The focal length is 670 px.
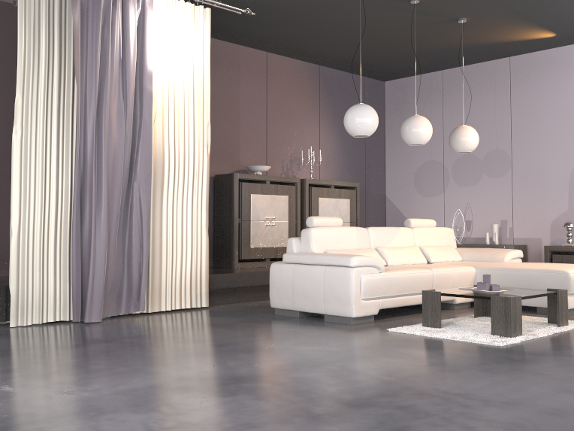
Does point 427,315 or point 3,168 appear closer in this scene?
point 427,315

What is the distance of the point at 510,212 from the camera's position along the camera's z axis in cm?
875

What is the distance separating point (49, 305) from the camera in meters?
5.12

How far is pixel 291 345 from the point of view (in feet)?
14.0

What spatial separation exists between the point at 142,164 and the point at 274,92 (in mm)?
3342

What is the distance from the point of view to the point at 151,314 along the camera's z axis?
5.72 meters

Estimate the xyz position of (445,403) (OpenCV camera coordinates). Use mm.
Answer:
(670, 792, 2871)

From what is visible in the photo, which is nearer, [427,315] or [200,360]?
[200,360]

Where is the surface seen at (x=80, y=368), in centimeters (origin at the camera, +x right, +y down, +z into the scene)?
(-108, 80, 348)

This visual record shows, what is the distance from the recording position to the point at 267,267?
775 cm

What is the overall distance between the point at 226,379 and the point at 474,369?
1.31 metres

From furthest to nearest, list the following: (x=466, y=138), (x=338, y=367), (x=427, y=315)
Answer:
(x=466, y=138)
(x=427, y=315)
(x=338, y=367)

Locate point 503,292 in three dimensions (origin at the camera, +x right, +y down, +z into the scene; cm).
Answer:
(160, 57, 501)

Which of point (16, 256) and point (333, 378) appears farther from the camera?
point (16, 256)

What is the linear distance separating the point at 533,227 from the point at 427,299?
13.4 feet

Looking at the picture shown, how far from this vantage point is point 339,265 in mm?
5305

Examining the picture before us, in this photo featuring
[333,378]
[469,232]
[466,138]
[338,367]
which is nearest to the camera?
[333,378]

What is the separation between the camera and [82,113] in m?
5.22

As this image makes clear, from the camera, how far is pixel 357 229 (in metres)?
6.29

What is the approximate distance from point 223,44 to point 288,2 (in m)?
1.53

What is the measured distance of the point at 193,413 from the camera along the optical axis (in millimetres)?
2664

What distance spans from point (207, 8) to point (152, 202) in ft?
6.47

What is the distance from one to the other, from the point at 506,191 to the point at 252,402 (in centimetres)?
675
